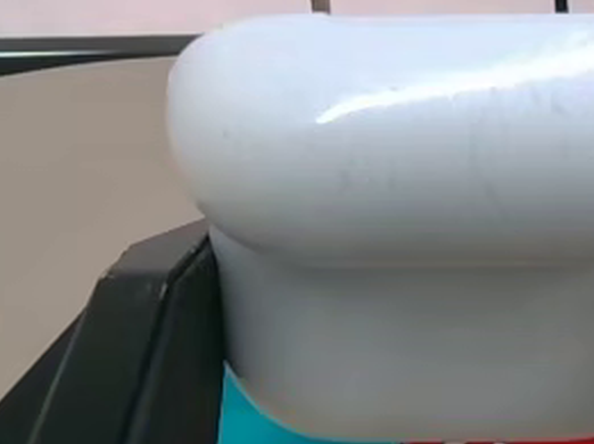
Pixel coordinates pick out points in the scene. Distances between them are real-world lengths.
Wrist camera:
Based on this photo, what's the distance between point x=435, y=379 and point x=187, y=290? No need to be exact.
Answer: 0.03 m.
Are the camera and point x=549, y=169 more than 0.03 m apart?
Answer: Yes.
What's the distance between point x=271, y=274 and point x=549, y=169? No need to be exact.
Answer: 0.03 m.
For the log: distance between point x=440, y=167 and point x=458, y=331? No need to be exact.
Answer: 0.02 m.
